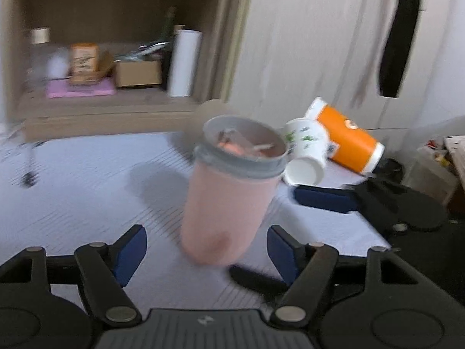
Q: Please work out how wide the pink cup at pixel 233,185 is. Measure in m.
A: 0.057 meters
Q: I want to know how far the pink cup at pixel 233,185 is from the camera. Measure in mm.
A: 176 millimeters
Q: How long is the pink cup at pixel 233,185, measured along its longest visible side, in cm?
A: 12.1 centimeters
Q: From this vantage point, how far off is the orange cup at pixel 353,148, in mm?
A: 399 millimeters
